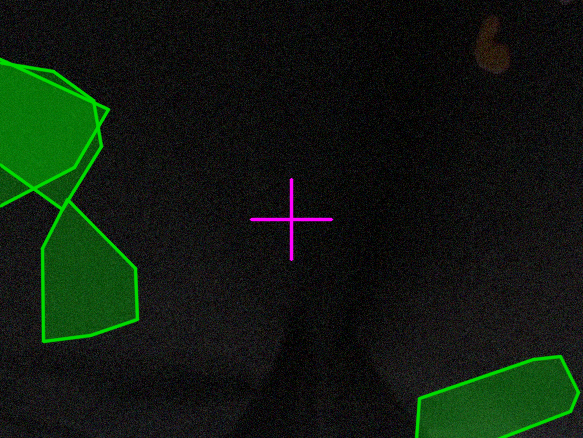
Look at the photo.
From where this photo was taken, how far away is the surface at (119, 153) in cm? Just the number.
10.1
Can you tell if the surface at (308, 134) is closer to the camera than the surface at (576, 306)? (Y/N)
Y
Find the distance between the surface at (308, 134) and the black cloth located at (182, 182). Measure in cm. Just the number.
2.7
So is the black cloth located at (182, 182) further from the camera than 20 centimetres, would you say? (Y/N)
N
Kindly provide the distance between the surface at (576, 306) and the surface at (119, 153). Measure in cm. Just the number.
9.6
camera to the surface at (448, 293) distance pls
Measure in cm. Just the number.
11.6
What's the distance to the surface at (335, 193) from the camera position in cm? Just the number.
10.2
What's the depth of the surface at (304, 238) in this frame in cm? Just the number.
10.9
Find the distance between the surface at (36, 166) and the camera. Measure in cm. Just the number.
10.4
